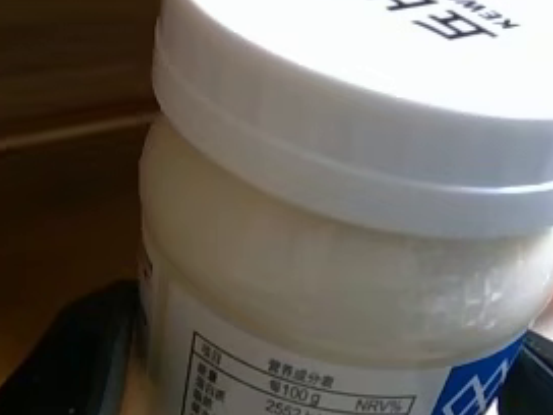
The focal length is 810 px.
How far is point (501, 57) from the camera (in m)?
0.074
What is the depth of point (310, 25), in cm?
7.2
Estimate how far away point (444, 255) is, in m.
0.074
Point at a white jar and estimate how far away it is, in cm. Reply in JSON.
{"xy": [395, 102], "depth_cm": 6.4}
